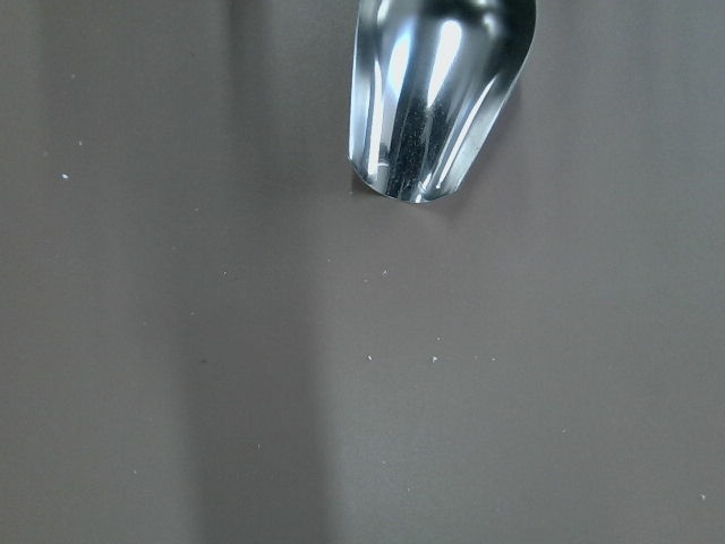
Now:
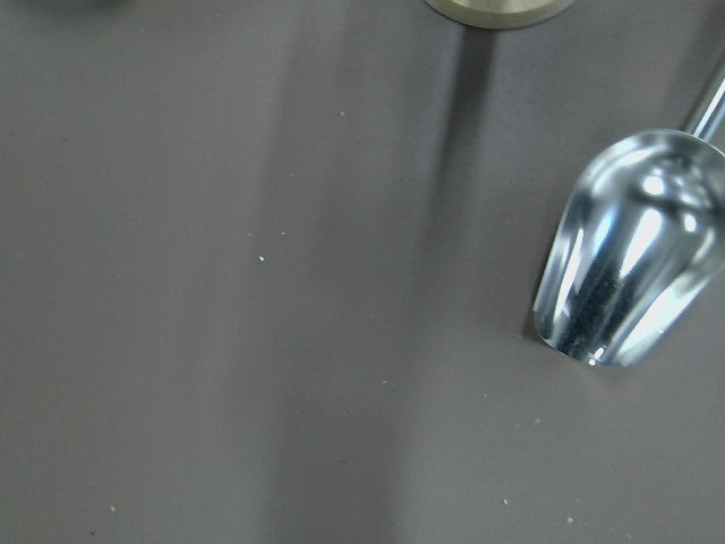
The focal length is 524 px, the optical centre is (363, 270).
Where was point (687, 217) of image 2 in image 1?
[485, 21]
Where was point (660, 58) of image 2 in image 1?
out of view
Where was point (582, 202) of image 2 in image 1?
[370, 32]
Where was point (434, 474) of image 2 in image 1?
[297, 350]
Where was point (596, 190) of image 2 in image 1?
[382, 16]
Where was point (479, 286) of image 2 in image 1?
[300, 150]
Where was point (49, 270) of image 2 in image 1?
out of view
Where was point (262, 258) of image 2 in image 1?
[65, 176]
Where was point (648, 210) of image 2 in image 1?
[445, 22]
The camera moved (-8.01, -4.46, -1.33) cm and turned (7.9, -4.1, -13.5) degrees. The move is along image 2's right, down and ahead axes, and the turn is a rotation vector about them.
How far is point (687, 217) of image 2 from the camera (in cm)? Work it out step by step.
In image 1: (485, 21)
Lens distortion: small
With the camera's turn undone = (485, 21) rotated by (-7.9, 4.1, 13.5) degrees = (563, 137)
Parallax in x = 563 − 687 = -124 px
Pixels from centre = 563 − 363 = 200 px
Depth = (focal length × move right − pixels from centre × move ahead) ÷ parallax = (524 × (-8.01) − 200 × (-1.33)) ÷ (-124) = (-4197.24 − (-266)) ÷ (-124) = -3931.24 ÷ (-124) = 31.7 cm
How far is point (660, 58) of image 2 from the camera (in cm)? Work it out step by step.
In image 1: out of view, so can't triangulate
Depth by eye ≈ 35.8 cm
